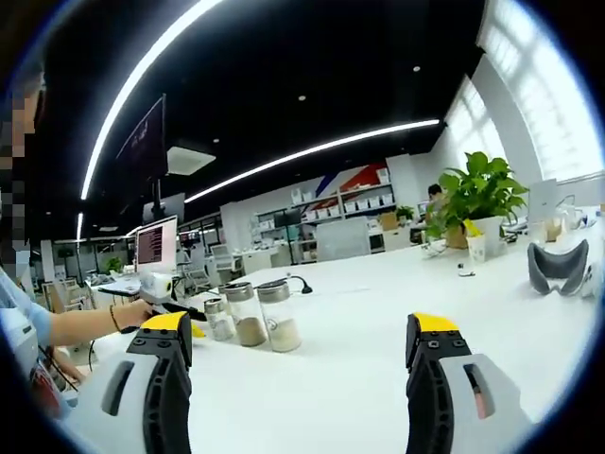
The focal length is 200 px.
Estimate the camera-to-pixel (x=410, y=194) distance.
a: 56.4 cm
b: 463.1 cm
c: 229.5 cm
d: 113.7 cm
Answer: b
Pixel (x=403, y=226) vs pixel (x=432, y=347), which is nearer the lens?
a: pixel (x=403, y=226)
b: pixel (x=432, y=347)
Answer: b
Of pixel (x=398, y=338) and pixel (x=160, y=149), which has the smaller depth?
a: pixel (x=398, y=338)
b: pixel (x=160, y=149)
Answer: a
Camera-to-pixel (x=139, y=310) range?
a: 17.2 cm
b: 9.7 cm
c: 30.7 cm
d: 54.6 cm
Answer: c
